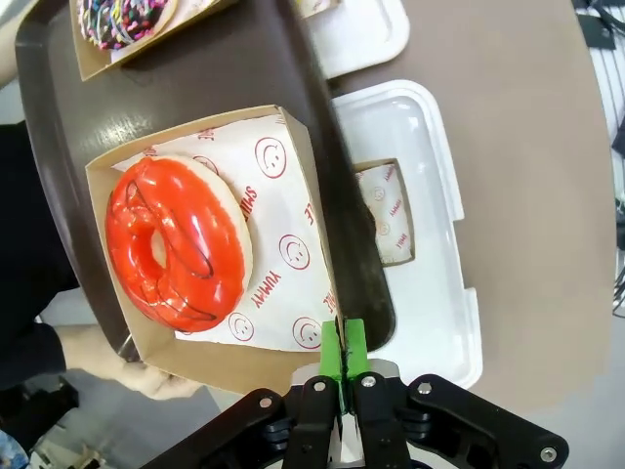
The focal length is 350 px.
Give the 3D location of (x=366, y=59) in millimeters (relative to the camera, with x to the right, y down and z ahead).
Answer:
(64, -208, 370)

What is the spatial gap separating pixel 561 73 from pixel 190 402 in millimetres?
2377

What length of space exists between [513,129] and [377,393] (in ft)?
1.339

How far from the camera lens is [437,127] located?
377mm

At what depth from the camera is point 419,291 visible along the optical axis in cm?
46.9

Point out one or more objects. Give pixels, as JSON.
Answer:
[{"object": "brown paper box", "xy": [284, 187]}]

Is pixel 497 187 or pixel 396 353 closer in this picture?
pixel 497 187

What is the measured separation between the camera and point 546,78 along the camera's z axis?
0.343 meters

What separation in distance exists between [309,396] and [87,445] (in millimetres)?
4464

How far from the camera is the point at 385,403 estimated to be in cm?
9.0

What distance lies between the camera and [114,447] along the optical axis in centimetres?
272.3

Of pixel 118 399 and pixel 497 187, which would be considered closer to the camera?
pixel 497 187

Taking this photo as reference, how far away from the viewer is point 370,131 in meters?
0.411

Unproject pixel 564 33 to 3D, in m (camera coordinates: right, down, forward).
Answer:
(0.327, -0.265, 0.314)

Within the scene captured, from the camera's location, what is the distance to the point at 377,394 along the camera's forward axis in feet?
0.312

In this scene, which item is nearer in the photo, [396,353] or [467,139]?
[467,139]

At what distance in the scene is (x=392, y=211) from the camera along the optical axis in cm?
43.9

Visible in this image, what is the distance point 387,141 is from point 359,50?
0.116 meters
